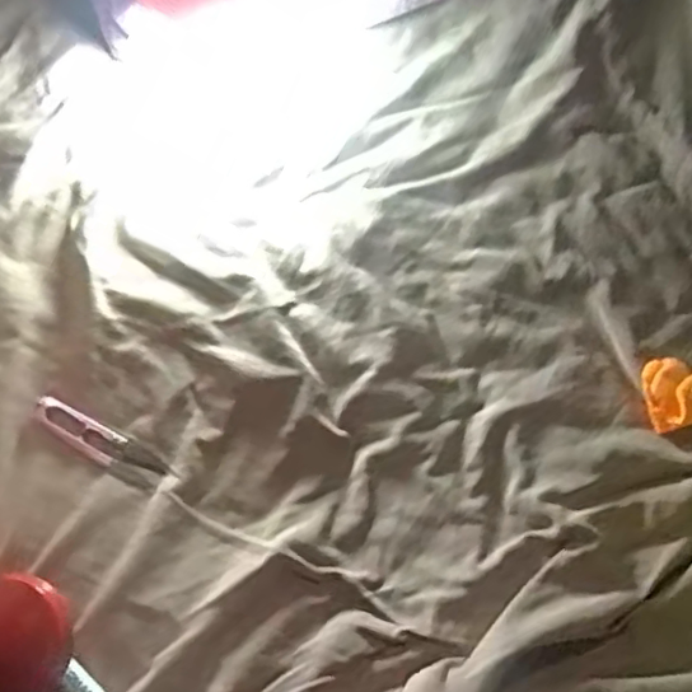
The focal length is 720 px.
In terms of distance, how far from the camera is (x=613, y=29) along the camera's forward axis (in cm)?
67.8

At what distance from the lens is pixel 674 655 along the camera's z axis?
0.451m

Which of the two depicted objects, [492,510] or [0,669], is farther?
[492,510]

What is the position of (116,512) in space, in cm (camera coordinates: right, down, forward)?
(-15.3, 11.1, 48.3)

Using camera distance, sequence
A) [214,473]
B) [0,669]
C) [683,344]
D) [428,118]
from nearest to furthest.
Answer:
1. [0,669]
2. [214,473]
3. [683,344]
4. [428,118]

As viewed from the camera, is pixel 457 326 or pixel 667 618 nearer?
pixel 667 618

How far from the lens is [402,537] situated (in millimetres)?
500

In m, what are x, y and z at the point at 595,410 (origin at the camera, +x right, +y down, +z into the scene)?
(0.183, 0.047, 0.530)

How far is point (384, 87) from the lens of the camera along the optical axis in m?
0.643

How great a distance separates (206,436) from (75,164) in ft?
0.861

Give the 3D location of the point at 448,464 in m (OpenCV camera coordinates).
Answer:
(0.073, 0.085, 0.518)

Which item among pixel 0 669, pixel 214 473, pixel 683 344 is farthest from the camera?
pixel 683 344

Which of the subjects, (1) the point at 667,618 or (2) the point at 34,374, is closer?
(1) the point at 667,618

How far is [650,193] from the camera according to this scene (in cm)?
61.5

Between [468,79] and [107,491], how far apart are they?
0.466m

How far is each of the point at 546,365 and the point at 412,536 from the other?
0.165 m

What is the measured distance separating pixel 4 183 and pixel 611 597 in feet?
1.775

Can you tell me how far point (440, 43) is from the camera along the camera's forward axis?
665 mm

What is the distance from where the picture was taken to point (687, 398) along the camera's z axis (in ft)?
1.705

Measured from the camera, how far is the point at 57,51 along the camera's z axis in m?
0.646

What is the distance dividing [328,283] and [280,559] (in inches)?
8.31

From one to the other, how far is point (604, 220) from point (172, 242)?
357 mm

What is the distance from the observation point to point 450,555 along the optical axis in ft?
1.602
